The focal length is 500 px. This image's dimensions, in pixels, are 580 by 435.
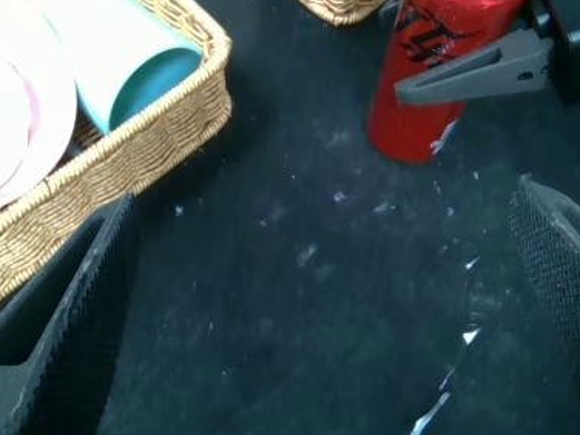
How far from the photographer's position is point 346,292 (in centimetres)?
31.6

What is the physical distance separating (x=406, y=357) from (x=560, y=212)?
221 mm

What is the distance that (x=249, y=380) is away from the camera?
0.292 metres

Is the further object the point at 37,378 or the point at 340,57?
the point at 340,57

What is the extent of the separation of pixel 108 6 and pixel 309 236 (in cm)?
18.7

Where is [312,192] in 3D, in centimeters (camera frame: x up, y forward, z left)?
(1.7, 34.1, -1.5)

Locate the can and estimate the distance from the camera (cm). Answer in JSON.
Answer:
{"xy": [441, 51], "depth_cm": 26.2}

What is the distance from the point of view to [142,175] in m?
0.321

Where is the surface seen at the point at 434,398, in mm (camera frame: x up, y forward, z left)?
(-108, 296, -86)

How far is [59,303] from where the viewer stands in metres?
0.082

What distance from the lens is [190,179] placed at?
0.339m

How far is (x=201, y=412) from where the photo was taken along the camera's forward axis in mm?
283

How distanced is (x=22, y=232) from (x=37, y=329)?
218 mm

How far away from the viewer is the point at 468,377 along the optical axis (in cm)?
30.1

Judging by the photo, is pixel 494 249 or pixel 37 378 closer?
pixel 37 378

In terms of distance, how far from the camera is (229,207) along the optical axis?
33.3 centimetres

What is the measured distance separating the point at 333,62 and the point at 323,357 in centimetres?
22.1
